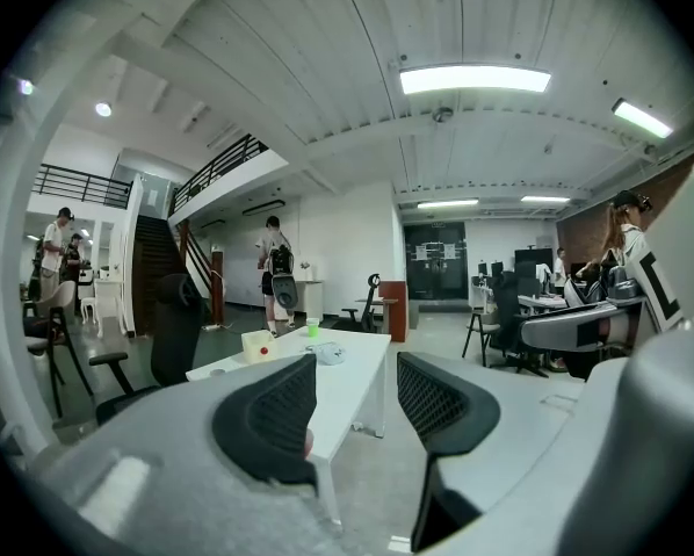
The surface at 486,268 is farther from the camera than the surface at 345,127 by 1.96 metres.
The surface at 452,288 is farther from the camera than the surface at 503,354 by 2.99 metres.
In this image, the depth of the surface at 411,180 is roughly 2.82 metres.
The depth of the surface at 287,318 is 3.14 metres.
Along the camera's viewing axis, the surface at 266,325 is 2.83 metres out.
